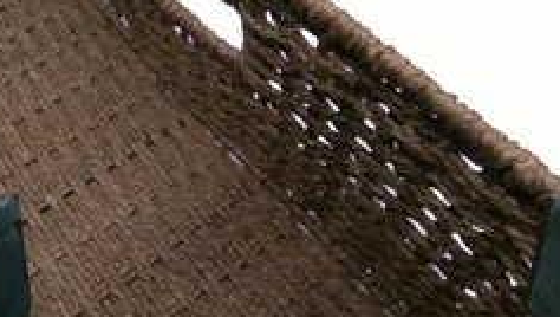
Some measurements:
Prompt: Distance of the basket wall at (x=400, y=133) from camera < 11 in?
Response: Yes

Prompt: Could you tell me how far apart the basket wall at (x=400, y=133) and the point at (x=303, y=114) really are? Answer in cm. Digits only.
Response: 4.4

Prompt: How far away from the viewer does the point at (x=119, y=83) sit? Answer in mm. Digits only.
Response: 268

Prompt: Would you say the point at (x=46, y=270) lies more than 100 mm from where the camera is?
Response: Yes

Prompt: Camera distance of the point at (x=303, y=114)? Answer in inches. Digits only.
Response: 7.0

